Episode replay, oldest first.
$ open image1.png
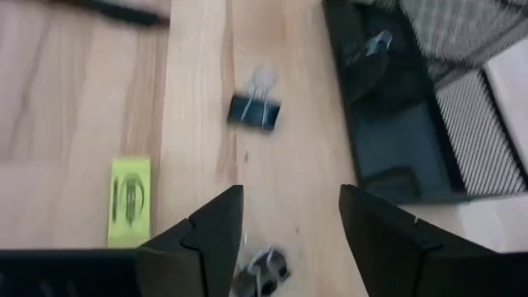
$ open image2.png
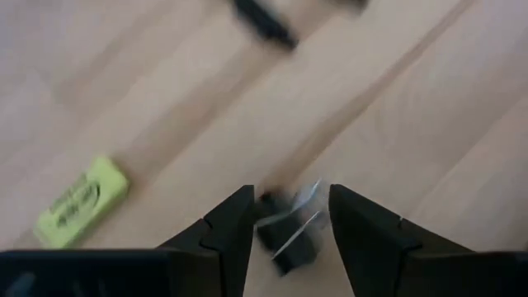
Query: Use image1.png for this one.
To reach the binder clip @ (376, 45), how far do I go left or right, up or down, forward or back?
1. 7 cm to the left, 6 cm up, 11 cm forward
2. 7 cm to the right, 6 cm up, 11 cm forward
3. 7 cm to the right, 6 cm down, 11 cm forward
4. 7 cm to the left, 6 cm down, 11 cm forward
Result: 2
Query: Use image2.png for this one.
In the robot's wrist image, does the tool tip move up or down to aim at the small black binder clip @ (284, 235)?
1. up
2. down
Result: 2
